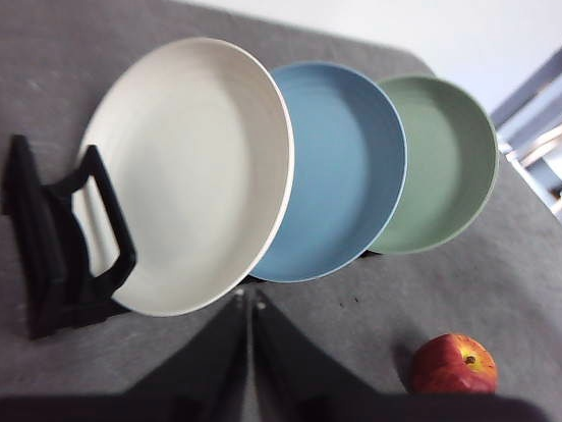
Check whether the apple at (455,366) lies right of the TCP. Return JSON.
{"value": true}
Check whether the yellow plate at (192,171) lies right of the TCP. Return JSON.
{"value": false}
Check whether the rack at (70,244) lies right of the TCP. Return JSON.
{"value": false}
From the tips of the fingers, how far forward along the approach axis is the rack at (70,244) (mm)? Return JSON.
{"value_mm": 218}
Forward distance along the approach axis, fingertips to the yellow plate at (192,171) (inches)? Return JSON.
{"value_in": 9.5}
